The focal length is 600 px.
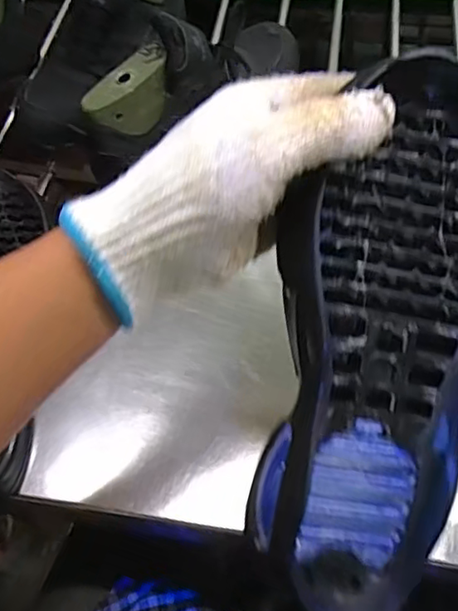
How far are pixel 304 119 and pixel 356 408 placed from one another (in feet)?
0.494

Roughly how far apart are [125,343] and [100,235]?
22.2 cm

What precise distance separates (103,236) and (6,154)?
45.0cm

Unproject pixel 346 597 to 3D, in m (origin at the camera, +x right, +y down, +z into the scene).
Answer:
(0.062, 0.155, 0.335)

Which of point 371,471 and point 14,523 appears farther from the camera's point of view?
point 14,523

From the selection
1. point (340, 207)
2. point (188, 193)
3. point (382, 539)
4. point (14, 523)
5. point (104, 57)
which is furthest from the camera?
point (14, 523)

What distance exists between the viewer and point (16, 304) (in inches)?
10.66

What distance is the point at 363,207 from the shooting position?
298 millimetres

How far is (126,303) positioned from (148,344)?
0.203 meters

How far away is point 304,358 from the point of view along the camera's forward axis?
302 millimetres

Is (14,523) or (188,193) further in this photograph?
(14,523)

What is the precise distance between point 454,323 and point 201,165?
0.157 meters

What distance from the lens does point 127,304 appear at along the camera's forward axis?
269mm

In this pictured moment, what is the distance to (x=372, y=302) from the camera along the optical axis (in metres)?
0.308

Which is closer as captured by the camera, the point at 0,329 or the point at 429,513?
the point at 0,329

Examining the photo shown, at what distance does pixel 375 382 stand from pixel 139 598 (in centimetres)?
31.0

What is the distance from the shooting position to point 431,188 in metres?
0.297

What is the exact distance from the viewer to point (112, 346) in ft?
1.503

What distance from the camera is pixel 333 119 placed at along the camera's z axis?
250 millimetres

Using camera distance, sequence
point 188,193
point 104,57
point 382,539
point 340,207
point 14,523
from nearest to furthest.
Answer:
point 188,193
point 340,207
point 382,539
point 104,57
point 14,523

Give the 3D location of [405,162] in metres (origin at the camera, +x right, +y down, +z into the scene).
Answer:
(0.088, -0.072, 0.295)

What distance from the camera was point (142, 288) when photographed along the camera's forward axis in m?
0.272

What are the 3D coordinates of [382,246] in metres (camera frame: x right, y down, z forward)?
(0.078, -0.031, 0.303)
